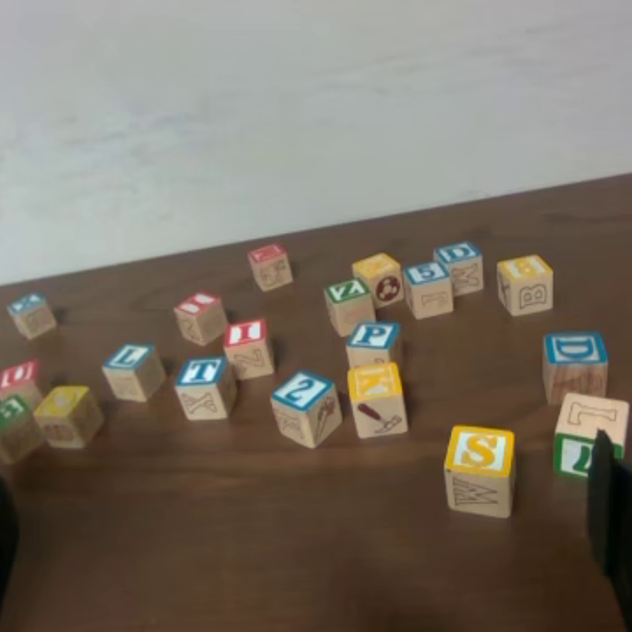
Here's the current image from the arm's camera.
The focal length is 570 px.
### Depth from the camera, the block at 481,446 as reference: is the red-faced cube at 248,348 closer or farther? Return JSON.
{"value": "farther"}

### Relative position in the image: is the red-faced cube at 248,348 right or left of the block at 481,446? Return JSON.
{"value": "left"}

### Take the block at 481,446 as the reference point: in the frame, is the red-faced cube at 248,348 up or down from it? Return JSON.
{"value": "up"}

